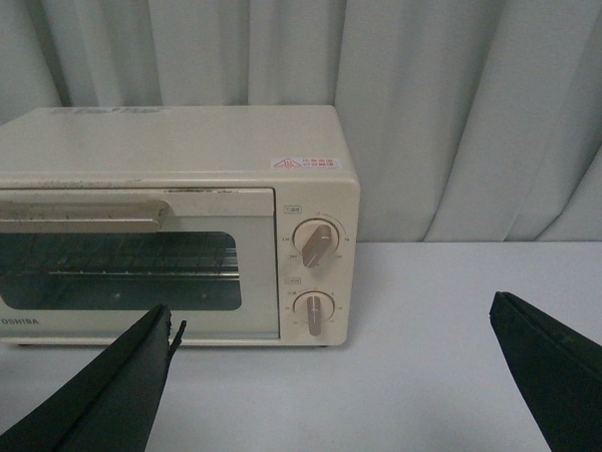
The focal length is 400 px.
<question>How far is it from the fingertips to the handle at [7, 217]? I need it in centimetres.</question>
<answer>27.3 cm</answer>
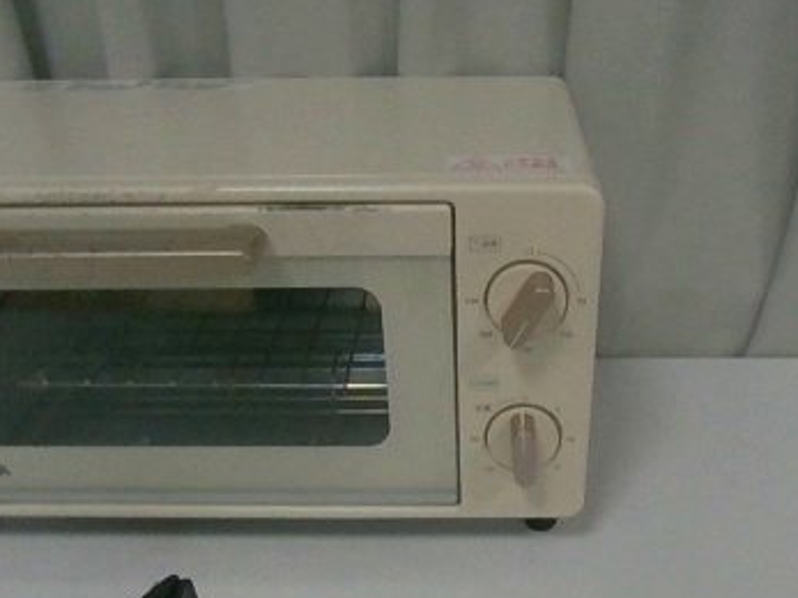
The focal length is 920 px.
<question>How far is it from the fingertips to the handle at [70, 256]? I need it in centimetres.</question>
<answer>32.3 cm</answer>
